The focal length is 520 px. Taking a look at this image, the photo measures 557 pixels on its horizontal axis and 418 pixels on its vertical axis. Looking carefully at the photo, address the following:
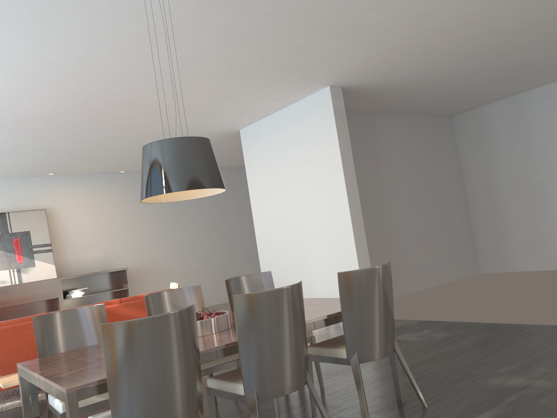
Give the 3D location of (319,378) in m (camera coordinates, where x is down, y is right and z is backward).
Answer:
(1.34, 0.32, -4.08)

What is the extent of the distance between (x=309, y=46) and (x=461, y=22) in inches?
62.1

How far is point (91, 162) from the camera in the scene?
937cm

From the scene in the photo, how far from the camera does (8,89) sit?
17.2 ft

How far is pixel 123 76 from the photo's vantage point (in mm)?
5370

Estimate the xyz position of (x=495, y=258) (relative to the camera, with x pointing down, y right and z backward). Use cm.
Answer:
(93, 412, -977)

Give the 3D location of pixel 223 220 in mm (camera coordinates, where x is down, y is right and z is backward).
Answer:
(269, -1311, -12247)

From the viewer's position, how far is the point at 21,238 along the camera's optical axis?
30.9ft

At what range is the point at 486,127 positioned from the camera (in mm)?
9695

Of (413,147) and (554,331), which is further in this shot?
(413,147)

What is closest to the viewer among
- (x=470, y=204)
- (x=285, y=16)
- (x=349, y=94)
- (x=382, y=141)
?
(x=285, y=16)

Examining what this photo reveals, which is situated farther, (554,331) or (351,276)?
(554,331)

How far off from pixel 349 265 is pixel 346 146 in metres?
1.59

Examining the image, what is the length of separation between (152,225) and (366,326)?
8.64m

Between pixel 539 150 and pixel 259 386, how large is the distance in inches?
315

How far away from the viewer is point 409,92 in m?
7.83

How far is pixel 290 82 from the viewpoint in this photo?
6.46 meters

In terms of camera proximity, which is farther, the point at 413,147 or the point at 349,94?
the point at 413,147

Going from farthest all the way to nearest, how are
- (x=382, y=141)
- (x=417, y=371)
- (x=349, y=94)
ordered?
(x=382, y=141), (x=349, y=94), (x=417, y=371)

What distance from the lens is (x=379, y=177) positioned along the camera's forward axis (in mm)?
8739

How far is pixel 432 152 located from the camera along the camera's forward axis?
970cm

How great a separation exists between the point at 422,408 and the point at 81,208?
8633 mm

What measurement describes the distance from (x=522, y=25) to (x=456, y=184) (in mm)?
4689
